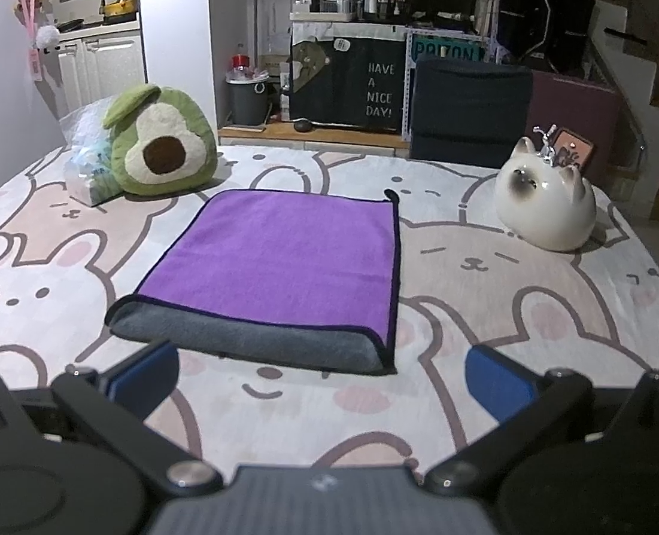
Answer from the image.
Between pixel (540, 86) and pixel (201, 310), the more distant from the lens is pixel (540, 86).
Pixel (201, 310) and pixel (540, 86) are 1.9 metres apart.
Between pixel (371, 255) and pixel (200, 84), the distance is 2.1 metres.
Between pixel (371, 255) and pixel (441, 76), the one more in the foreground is pixel (371, 255).
